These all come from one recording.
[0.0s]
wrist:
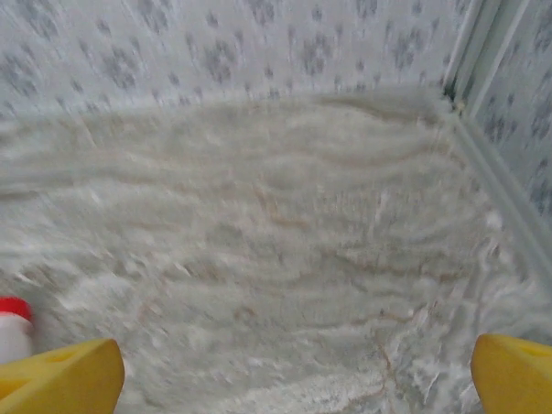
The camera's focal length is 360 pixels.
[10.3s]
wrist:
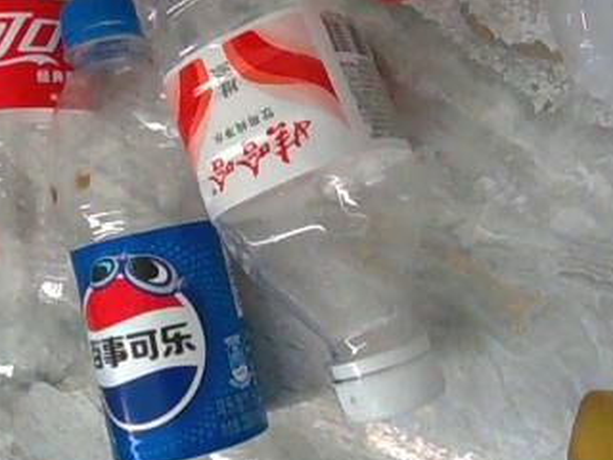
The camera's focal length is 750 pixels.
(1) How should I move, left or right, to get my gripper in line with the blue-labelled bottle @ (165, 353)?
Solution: left
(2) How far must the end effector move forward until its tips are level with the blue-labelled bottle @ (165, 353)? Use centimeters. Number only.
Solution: 12.7
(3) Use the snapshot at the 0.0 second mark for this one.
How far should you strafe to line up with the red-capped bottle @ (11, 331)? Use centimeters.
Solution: 18.9 left
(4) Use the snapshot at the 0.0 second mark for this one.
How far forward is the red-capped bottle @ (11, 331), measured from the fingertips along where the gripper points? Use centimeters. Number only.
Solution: 11.4
